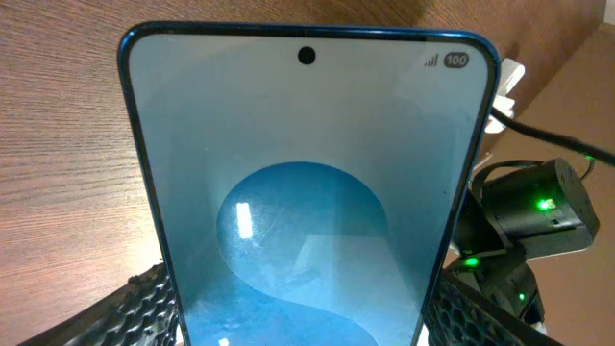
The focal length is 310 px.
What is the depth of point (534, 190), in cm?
24.2
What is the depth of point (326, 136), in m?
0.06
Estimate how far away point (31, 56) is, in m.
0.13
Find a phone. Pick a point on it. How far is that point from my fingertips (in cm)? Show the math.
Where the fingertips would meet: at (305, 284), depth ≈ 9.5 cm
Phone: at (308, 125), depth ≈ 5.9 cm
Ahead = object depth - fingertip depth = 5.9 - 9.5 = -3.6 cm
Right of the fingertips ≈ 0.1 cm
Down from the fingertips ≈ -4.3 cm
Total distance = sqrt(ahead^2 + right^2 + down^2) = sqrt((-3.6)^2 + 0.1^2 + (-4.3)^2) = 5.6 cm
